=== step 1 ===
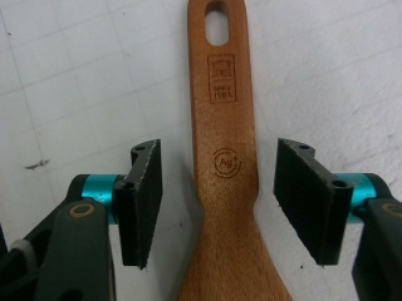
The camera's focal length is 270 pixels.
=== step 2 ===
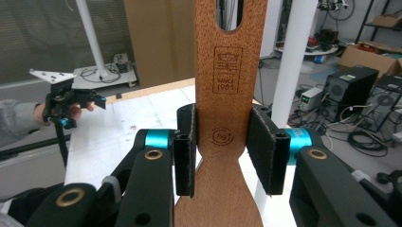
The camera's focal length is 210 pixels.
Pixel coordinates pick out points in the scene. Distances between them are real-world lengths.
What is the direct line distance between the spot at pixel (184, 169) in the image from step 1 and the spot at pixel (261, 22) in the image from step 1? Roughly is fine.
approx. 3 inches
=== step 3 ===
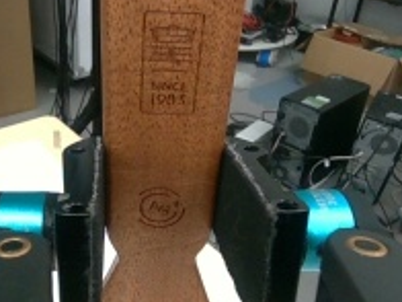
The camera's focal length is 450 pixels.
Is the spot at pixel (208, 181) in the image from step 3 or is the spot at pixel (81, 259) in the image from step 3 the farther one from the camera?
the spot at pixel (208, 181) in the image from step 3
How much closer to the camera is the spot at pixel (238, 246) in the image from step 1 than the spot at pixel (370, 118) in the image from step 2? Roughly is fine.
55 inches
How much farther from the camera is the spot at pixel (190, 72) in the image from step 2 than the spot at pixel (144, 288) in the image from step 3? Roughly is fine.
84 inches
